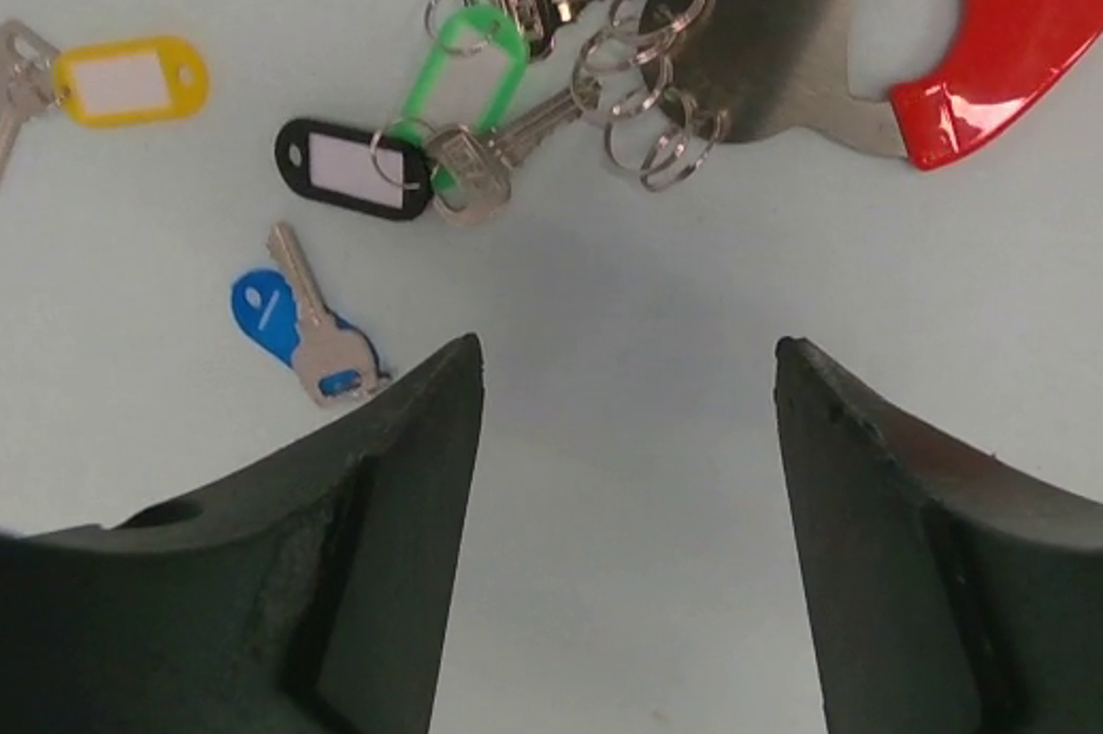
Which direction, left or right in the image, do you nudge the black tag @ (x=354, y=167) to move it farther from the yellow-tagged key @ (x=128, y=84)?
right
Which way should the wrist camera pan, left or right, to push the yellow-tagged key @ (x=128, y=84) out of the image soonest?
right
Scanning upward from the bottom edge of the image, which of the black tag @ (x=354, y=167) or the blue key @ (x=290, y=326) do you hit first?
the blue key
